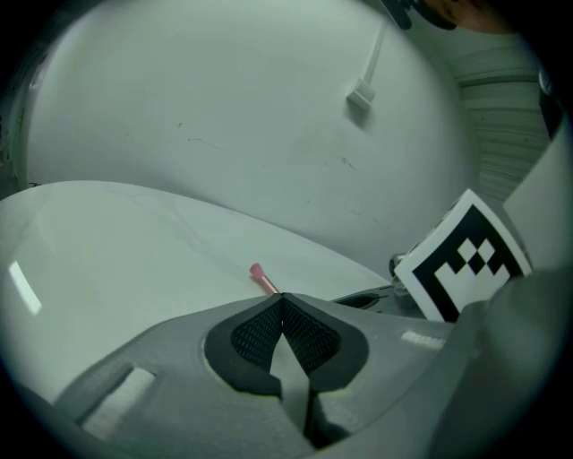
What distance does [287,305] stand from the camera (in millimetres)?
95

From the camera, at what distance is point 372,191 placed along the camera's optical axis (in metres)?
0.505

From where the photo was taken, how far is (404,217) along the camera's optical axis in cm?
59.1

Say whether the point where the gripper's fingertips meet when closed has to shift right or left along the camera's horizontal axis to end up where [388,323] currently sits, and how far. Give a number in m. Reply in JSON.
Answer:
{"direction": "right", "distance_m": 0.047}

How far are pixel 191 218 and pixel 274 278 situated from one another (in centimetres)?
24.0

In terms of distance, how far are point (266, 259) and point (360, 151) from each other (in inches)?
20.07

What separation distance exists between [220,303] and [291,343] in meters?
0.102

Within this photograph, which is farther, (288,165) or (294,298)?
(288,165)

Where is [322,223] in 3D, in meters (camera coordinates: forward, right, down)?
(0.520, 0.151, -0.016)

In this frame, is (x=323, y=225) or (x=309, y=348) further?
(x=323, y=225)

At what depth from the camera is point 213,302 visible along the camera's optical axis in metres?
0.142

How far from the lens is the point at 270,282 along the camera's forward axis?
0.201m

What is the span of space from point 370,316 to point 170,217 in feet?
1.185

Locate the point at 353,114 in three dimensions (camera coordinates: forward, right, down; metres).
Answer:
(0.377, 0.252, -0.416)

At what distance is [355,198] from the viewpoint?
505 mm

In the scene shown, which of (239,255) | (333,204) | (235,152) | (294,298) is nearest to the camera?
(294,298)

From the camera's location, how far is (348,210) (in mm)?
518

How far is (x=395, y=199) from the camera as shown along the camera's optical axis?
540 millimetres

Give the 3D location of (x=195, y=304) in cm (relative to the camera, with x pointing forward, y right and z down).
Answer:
(12.8, -10.3, 8.9)

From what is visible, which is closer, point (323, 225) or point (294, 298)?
point (294, 298)

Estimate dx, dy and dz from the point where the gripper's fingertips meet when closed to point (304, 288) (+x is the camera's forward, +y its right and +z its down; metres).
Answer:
(0.131, 0.031, 0.061)

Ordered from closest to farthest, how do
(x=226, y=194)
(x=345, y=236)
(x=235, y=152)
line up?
(x=235, y=152) < (x=226, y=194) < (x=345, y=236)

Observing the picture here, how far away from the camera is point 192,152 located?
355 millimetres

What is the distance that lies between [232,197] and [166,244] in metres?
0.283

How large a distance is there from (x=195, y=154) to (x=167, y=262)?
1.215ft

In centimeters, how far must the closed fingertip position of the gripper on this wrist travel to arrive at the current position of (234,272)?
12.9

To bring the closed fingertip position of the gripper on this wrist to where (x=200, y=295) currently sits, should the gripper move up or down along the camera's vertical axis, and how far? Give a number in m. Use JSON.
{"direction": "down", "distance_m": 0.030}
